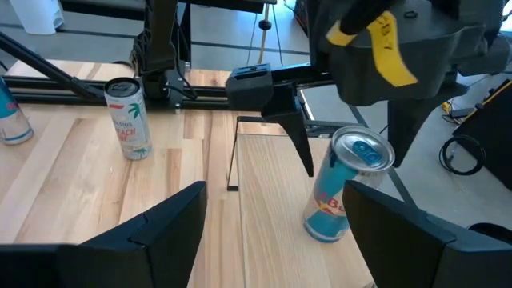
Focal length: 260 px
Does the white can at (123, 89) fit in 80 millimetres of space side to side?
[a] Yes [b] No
a
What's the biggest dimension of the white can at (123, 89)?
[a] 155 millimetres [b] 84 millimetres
a
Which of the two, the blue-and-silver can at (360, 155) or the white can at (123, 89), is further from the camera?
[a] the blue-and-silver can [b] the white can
b
